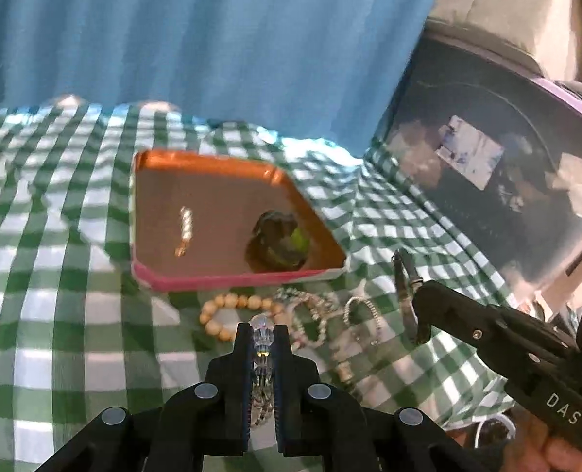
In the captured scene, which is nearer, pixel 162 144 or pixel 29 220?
pixel 29 220

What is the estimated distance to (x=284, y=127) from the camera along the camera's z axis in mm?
639

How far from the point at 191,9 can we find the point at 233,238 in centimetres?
47.2

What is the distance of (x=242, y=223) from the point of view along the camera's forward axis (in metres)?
0.38

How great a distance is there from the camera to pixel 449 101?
1.923 feet

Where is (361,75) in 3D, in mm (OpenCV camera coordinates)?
(173, -377, 619)

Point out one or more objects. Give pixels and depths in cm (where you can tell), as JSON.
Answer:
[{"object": "wood bead bracelet", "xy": [230, 302]}, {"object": "dark box", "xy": [279, 240], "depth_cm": 33.5}, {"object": "tray", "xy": [240, 279], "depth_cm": 28.1}, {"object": "clear bead bracelet", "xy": [263, 338]}, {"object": "table", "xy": [16, 265], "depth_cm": 19.0}]

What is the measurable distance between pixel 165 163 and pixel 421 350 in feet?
1.43

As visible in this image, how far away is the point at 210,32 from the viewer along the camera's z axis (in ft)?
1.50

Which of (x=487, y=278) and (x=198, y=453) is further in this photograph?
(x=487, y=278)

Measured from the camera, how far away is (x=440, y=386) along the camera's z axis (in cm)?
27.6

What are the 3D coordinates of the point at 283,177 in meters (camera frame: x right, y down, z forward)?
(-0.012, -0.100, 0.506)

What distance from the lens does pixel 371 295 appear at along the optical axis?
35.5 cm

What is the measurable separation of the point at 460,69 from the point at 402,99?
0.692ft

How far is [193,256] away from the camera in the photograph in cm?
30.0

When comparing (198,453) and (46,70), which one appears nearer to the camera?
(198,453)

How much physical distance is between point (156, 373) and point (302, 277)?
18.4 centimetres

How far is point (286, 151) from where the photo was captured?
0.63 meters
